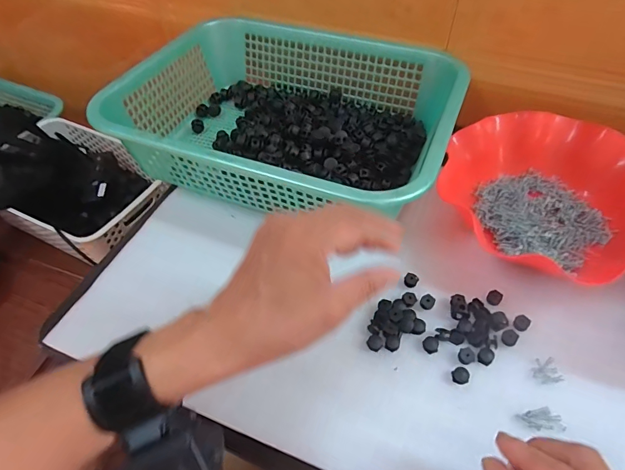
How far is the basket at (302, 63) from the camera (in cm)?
51.6
